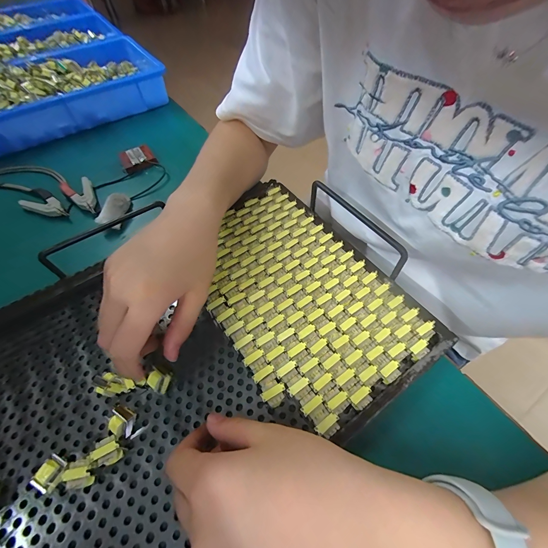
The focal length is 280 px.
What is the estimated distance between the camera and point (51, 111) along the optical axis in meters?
0.460

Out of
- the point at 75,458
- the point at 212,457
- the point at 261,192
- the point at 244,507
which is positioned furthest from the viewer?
the point at 261,192

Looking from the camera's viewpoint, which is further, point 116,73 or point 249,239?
point 116,73

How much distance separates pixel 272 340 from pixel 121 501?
6.22 inches

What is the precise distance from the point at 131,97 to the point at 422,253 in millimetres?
563

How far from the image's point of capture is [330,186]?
0.370 metres

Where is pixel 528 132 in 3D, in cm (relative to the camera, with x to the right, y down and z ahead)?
(16.7, -9.3, 18.3)

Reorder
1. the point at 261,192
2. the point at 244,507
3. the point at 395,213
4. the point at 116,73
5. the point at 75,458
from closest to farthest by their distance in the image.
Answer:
the point at 244,507, the point at 75,458, the point at 395,213, the point at 261,192, the point at 116,73

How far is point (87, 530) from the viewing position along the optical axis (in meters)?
0.191

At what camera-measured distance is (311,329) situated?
0.253m

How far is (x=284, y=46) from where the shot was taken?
9.91 inches

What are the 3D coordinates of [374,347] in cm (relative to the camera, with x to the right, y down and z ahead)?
(8.7, 6.4, 24.2)

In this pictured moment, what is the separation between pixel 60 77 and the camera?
53.7 centimetres

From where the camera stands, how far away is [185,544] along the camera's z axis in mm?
186

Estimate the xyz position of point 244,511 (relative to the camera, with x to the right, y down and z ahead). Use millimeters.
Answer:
(-14, 112, 131)

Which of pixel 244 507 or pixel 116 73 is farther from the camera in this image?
pixel 116 73

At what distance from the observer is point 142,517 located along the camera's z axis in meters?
0.194

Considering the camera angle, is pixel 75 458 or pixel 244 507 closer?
pixel 244 507

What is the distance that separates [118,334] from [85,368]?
0.338ft

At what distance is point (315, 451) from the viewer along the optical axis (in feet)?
0.497

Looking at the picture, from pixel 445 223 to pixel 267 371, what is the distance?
200mm

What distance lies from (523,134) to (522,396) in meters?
1.109

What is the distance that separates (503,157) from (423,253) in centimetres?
11.3
